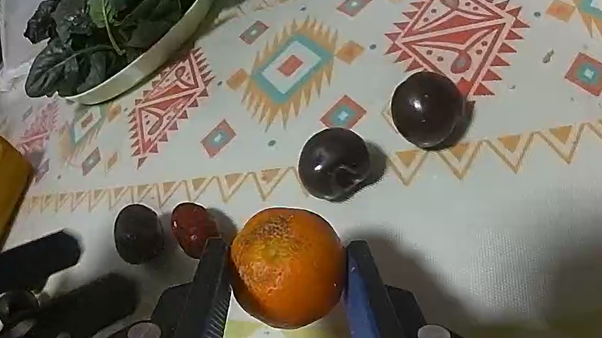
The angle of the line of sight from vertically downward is 43 degrees.
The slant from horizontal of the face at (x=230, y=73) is 0 degrees.
